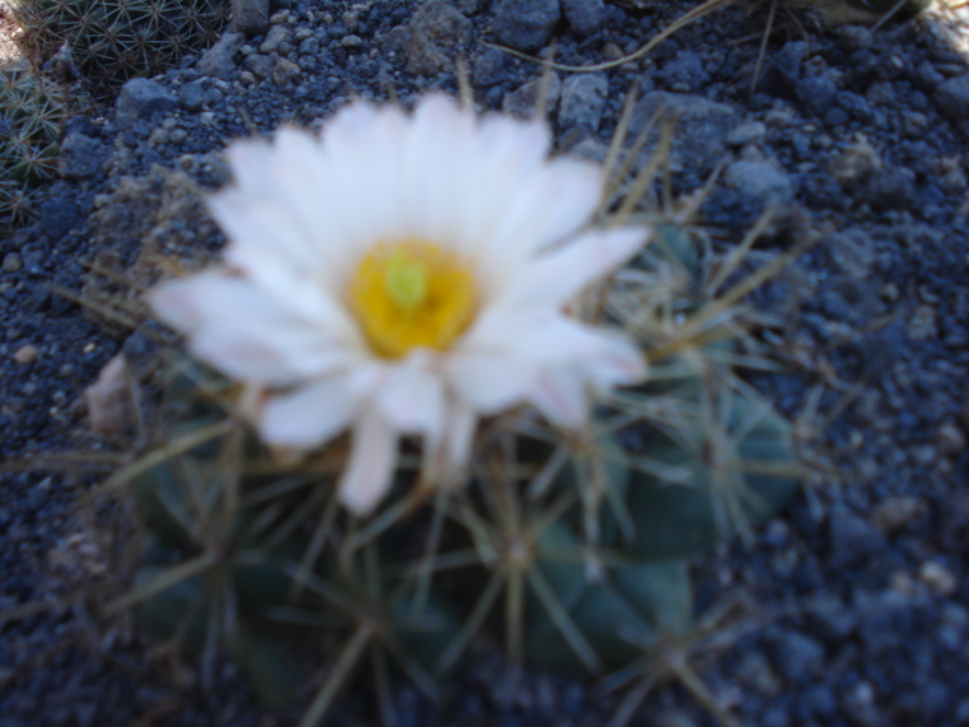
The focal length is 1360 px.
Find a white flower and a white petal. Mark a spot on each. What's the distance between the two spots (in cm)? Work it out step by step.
White flower: pixel (403, 287), depth ≈ 13.0 cm
White petal: pixel (246, 330), depth ≈ 11.7 cm
Difference across the image ≈ 1.4 cm
Depth difference = 13.0 - 11.7 = 1.3 cm
Total distance = √(difference across the image² + depth difference²) = √(1.4² + 1.3²) = 1.9 cm
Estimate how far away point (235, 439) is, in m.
0.130
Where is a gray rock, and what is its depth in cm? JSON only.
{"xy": [689, 126], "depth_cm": 20.2}
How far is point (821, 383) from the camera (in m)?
0.162
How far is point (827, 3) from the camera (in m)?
0.210
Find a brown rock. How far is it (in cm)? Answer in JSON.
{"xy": [111, 399], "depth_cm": 18.0}
